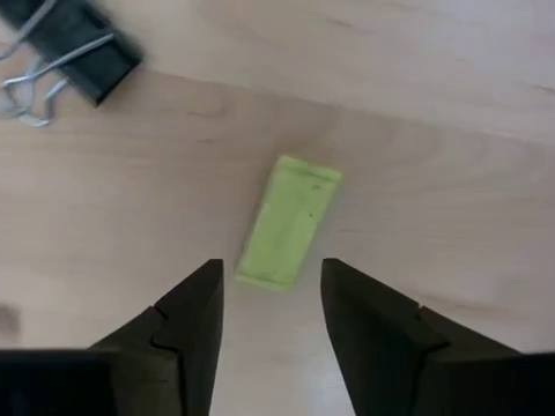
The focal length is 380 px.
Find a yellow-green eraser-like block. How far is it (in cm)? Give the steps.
Position in the image: (301, 188)
Edge pixels: (257, 214), (314, 235)
Size in pixels = sqrt((314 - 257)^2 + (235 - 214)^2) = 61 px
Physical size: about 2.0 cm
Depth = focal length * physical size / size in pixels = 380 * 2.0 / 61 = 12.5 cm
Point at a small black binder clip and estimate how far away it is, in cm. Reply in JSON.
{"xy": [83, 47], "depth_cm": 10.0}
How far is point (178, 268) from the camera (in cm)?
13.5
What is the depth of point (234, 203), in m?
0.124
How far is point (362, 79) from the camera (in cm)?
10.7
